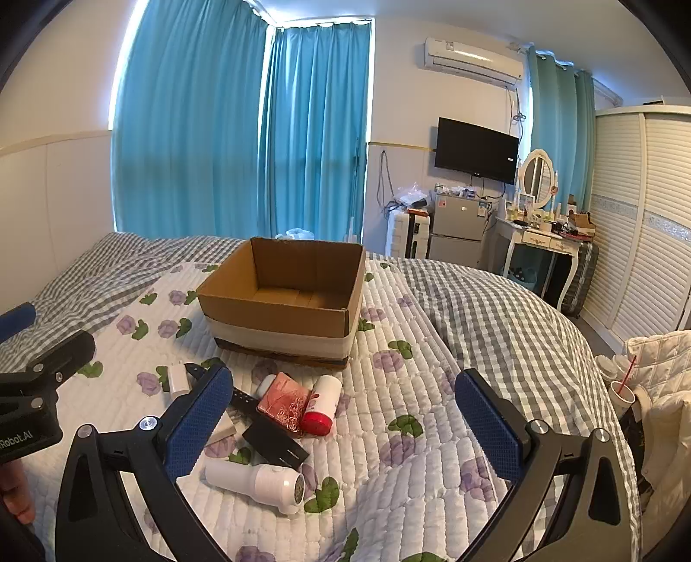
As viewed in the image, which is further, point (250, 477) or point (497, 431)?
point (250, 477)

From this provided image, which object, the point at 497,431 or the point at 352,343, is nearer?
the point at 497,431

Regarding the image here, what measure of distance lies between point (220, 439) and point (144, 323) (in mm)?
250

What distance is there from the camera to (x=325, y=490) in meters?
0.213

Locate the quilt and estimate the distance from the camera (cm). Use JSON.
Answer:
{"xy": [389, 346], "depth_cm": 38.8}

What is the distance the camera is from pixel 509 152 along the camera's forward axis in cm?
167.7

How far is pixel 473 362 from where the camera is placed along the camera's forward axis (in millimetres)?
300

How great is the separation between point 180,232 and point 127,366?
4.166ft

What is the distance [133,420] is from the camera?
0.737ft

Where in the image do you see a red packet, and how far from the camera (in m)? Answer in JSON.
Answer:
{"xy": [285, 402], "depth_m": 0.300}

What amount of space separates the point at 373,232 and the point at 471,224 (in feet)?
2.752

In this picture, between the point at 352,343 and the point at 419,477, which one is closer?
the point at 419,477

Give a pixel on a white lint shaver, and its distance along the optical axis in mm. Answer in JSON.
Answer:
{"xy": [255, 480], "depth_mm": 184}

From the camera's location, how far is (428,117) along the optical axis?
1753 mm

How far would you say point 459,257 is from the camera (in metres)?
1.820

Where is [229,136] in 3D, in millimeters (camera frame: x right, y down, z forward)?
(-815, -1084, 1532)

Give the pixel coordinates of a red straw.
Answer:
(629,371)

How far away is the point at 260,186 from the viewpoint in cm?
213.7

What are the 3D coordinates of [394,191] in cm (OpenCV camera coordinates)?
(40.2, -81.2, 206.1)

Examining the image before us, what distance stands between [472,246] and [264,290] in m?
1.698

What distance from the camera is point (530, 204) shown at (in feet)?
5.667

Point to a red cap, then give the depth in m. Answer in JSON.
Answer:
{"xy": [317, 423], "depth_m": 0.272}

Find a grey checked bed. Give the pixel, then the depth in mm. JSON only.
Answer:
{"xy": [497, 320], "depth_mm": 353}
